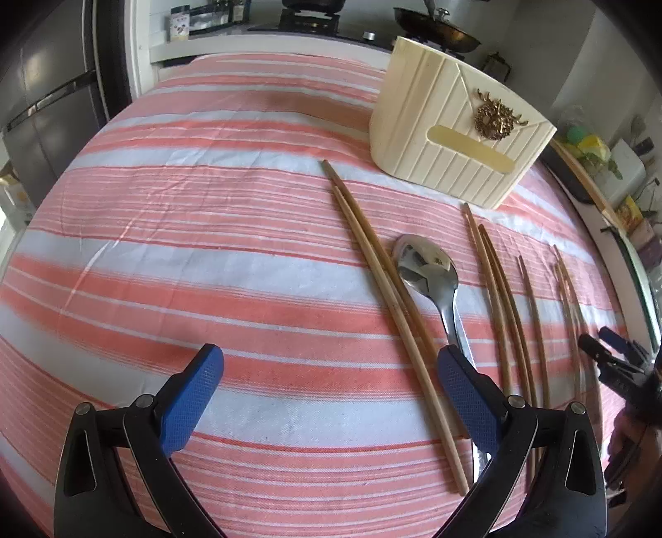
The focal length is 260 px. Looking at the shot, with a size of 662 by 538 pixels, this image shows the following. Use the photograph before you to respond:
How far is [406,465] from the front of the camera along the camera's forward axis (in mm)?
103

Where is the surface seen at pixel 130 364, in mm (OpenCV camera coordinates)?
(-107, 49, 101)

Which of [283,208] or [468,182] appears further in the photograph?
[468,182]

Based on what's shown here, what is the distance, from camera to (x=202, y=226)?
0.504ft

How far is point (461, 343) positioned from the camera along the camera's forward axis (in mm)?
139

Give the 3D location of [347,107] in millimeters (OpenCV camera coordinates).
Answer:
(25, -219, 285)

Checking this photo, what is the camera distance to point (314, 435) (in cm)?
10.6

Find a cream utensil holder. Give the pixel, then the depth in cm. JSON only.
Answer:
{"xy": [455, 128], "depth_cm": 16.5}

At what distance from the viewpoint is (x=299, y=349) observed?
12.8cm

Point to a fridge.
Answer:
(45, 108)

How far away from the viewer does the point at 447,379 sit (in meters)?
0.096

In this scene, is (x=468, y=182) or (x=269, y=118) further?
(x=269, y=118)

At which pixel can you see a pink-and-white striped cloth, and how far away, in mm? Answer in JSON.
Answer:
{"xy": [206, 231], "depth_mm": 152}

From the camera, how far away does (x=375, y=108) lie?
24.1 centimetres

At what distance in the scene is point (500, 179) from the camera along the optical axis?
197 millimetres

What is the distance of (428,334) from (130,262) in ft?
0.641

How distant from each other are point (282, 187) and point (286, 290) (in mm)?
85

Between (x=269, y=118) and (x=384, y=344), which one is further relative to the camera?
(x=269, y=118)

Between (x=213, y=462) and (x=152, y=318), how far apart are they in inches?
3.29

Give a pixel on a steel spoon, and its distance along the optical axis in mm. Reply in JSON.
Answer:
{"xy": [435, 277], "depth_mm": 151}

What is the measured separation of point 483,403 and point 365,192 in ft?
0.570
